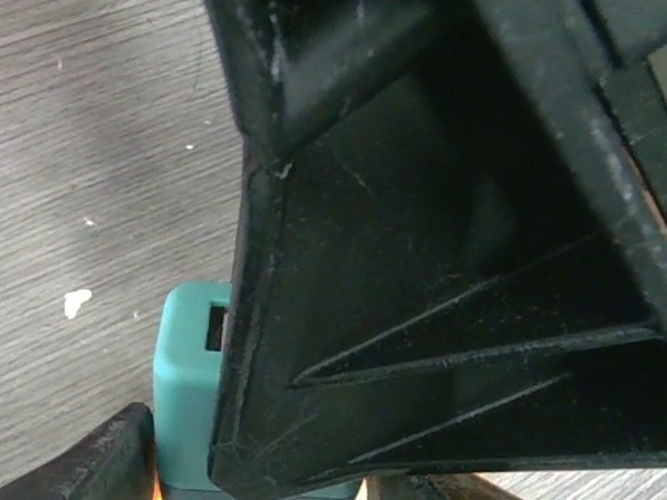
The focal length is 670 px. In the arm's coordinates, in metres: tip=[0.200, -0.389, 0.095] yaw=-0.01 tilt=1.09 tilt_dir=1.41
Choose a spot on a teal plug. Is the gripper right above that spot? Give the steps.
Teal plug: pixel (188, 353)
Spot straight below the gripper: (256, 426)
Offset right in the picture: about -0.022 m
Offset up in the picture: about 0.010 m
Picture right, in the arm's axes = (cos(yaw), sin(yaw)) = (cos(-0.01), sin(-0.01)) = (1.000, -0.010)
Picture up, in the arm's axes = (-sin(yaw), cos(yaw)) = (0.010, 1.000)
Move = offset right * picture right + offset up * picture up = -0.022 * (1.000, -0.010) + 0.010 * (0.010, 1.000) = (-0.022, 0.010) m
Goal = tip + move = (0.200, -0.389) + (-0.022, 0.010) = (0.178, -0.379) m
Length of the move = sqrt((-0.022)^2 + 0.010^2) = 0.024 m
Lined up (within 0.02 m)? 0.024 >= 0.02, so no
